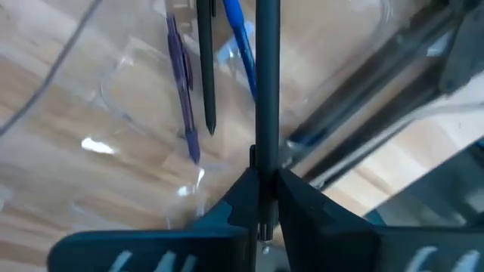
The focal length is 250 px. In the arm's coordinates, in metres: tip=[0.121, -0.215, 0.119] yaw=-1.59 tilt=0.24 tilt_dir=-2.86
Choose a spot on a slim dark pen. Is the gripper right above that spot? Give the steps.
Slim dark pen: pixel (178, 56)
Where the gripper would land: (249, 79)
Error right in the image ≈ -0.058 m
Error up in the image ≈ 0.019 m
Image right, in the arm's axes = (cos(yaw), sin(yaw)) = (cos(-1.59), sin(-1.59)) = (-0.019, -1.000)
Image up, in the arm's axes = (-sin(yaw), cos(yaw)) = (1.000, -0.019)
Move = error right × image right + error up × image up = -0.058 × (-0.019, -1.000) + 0.019 × (1.000, -0.019) = (0.020, 0.058) m
Target = tip + move = (0.121, -0.215) + (0.020, 0.058) = (0.141, -0.157) m
Length of the move = √(0.020² + 0.058²) = 0.061 m
Lined up (within 0.02 m)? 0.061 ≥ 0.02, so no
